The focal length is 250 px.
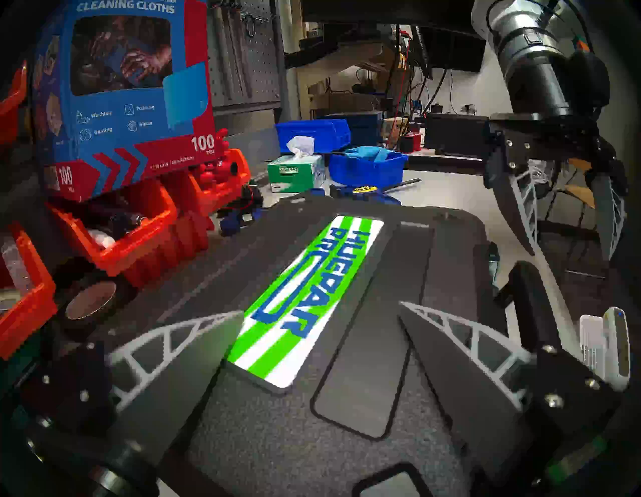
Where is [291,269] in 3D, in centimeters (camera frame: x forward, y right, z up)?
(14.9, -1.7, -1.2)

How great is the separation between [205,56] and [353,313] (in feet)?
1.078

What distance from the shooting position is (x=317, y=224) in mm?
201

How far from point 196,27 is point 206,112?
9.9 cm

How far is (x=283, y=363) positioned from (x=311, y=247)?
90 millimetres

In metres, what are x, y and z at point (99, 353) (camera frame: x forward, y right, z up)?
(0.053, -0.059, -0.028)

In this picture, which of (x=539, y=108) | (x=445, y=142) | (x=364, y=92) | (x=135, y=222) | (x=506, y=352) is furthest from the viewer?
(x=364, y=92)

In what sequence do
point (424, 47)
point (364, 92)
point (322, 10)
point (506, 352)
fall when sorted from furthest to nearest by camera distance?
1. point (364, 92)
2. point (424, 47)
3. point (322, 10)
4. point (506, 352)

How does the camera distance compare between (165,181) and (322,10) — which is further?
(322,10)

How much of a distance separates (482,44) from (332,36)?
6.253 ft

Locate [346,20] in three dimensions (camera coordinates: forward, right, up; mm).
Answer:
(456, 59, 506)

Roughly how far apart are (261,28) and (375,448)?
824 mm

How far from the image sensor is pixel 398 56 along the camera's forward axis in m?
1.076

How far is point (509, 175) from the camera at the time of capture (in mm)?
155

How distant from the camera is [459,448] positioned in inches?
2.37

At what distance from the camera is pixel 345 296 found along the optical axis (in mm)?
126

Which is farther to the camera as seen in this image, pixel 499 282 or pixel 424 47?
pixel 424 47

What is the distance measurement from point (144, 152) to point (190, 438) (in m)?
0.254

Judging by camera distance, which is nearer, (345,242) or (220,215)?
(345,242)

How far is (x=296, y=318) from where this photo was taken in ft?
0.378

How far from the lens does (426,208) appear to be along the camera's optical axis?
0.211 meters

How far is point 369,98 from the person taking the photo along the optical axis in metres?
1.057

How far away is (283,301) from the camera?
0.126m
